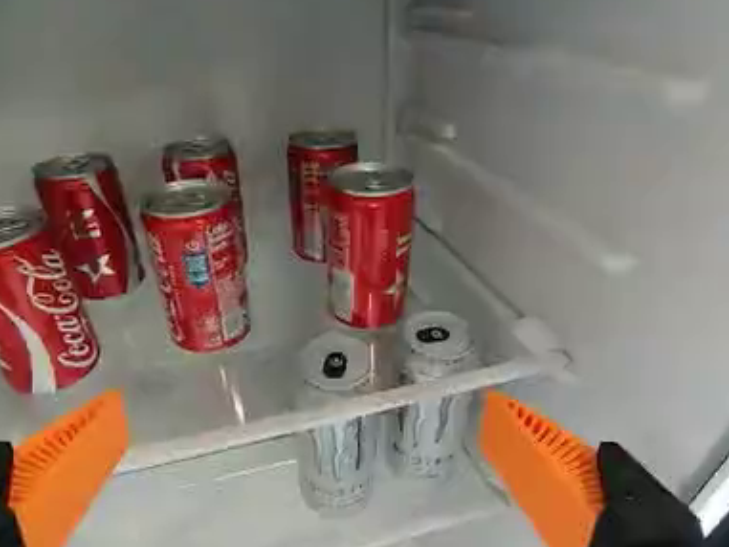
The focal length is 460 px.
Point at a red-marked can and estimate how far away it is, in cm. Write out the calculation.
Location: (79, 186)
Opposite edges: (70, 155), (108, 297)
Apparent size = sqrt((108 - 70)**2 + (297 - 155)**2) = 147 px
True size ~ 10.8 cm
Distance from the camera = focal length * true size / apparent size = 460 * 10.8 / 147 = 33.8 cm
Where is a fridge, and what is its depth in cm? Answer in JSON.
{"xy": [615, 29], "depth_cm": 22.0}
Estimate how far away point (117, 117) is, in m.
0.39
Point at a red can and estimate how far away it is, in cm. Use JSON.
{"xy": [6, 268], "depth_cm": 23.3}
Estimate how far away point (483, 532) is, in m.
0.44
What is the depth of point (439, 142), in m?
0.39
